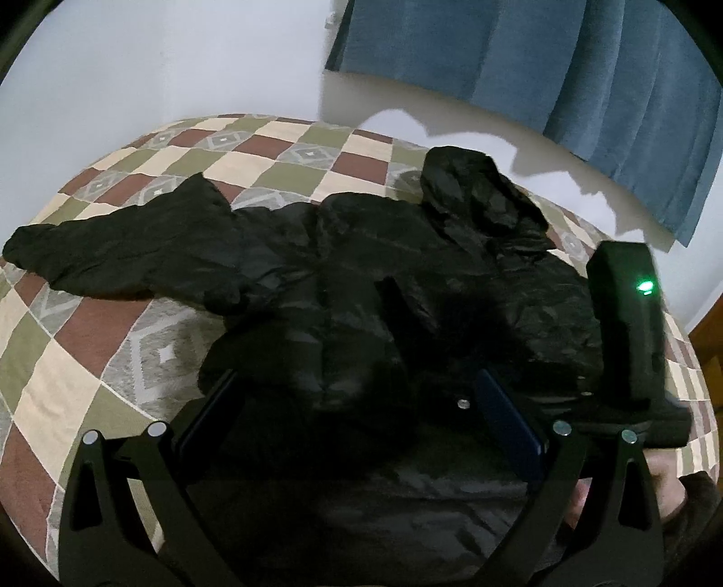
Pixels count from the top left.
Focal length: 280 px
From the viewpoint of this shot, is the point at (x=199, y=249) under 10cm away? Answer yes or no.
no
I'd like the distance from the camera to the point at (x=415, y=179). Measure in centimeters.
approximately 48.0cm
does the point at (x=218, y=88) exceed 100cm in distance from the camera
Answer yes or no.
no
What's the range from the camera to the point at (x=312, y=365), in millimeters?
approximately 178mm
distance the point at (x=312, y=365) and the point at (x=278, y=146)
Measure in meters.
approximately 0.466m
